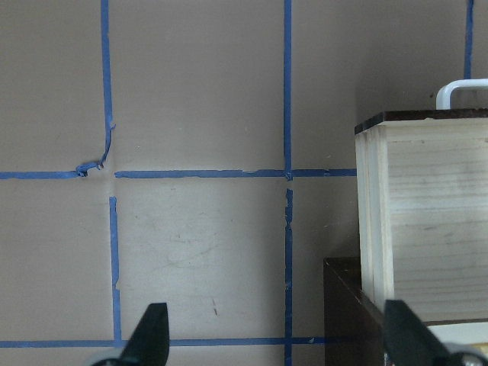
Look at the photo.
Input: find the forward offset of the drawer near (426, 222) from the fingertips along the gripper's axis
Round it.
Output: 22 centimeters
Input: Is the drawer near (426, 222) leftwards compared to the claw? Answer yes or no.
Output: no
